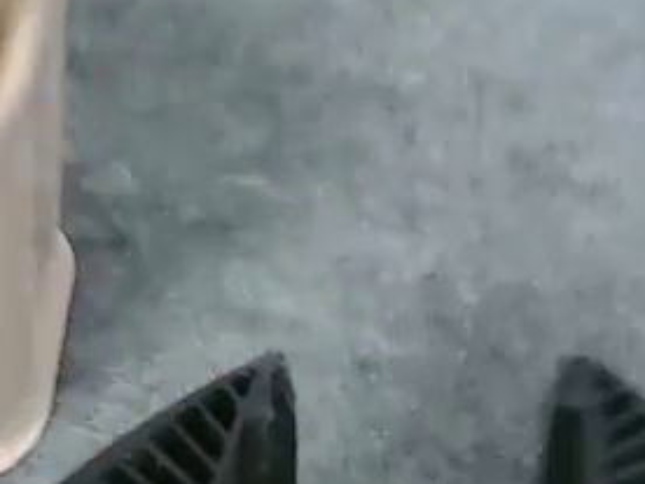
What's the depth of pixel x=288, y=319 in this frame? Measure in cm. Tell me briefly.
Its depth is about 28.6 cm.
From the camera's point of view, is pixel x=403, y=169 more than 17 cm away? Write 1 for yes and 0 for no.
1
pixel x=445, y=457 further than 50 cm from cam
Write 1 for yes and 0 for no.
0
depth from camera for pixel x=99, y=1
Measure in cm. Tell me briefly.
32.2 cm.
